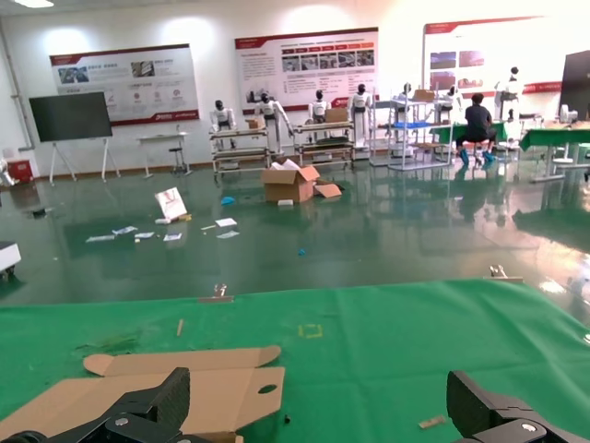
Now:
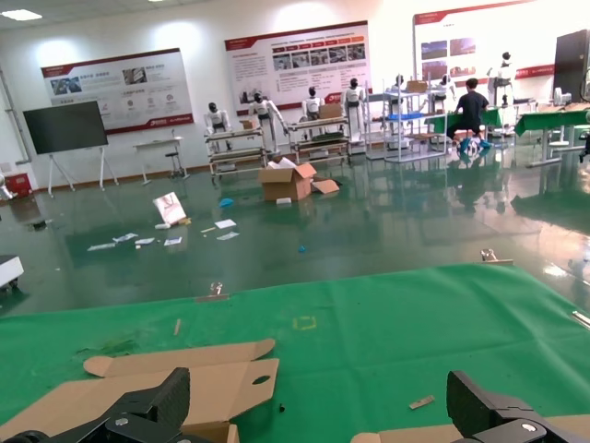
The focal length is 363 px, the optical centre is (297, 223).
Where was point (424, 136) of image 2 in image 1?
[429, 145]
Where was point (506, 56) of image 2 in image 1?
[514, 71]
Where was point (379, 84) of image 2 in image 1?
[386, 91]
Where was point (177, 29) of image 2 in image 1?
[188, 25]
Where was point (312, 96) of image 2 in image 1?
[318, 99]
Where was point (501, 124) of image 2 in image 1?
[505, 137]
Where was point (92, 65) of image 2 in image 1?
[101, 56]
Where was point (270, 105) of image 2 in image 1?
[276, 106]
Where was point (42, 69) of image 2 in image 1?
[51, 57]
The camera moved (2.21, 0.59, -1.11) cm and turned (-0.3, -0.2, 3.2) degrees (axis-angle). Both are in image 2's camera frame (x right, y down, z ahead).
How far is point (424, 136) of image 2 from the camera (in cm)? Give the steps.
Same point in image 1: (429, 145)
Lens distortion: small
Without the rotation = (429, 145) rotated by (0.3, 0.2, -3.2) degrees = (426, 136)
Parallax in x = 426 - 424 = 2 px, too small to triangulate
Depth by eye ~ 630.0 cm
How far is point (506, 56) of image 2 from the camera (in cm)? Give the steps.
Same point in image 1: (514, 71)
Lens distortion: small
Without the rotation = (514, 71) rotated by (0.3, 0.2, -3.2) degrees = (507, 56)
Parallax in x = 507 - 506 = 1 px, too small to triangulate
Depth by eye ~ 621.1 cm
